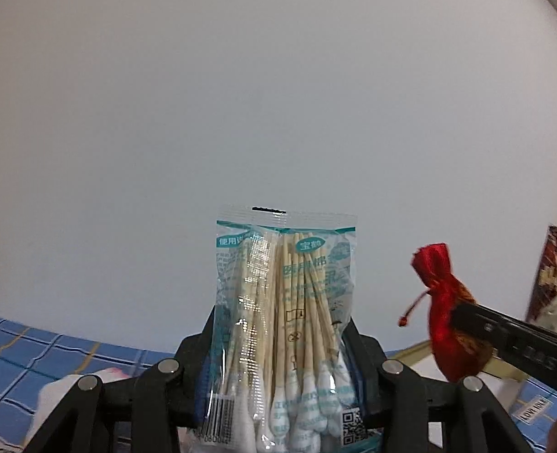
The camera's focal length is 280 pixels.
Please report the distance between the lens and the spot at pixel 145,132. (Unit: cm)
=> ~35.0 cm
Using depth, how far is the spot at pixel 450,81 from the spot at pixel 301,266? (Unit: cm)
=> ~54.2 cm
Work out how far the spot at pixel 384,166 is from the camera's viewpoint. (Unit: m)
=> ~0.415 m
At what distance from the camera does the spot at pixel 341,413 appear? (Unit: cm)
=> ~7.1 cm
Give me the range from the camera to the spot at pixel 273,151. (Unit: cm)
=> ~38.5 cm
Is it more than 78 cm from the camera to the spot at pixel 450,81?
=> No
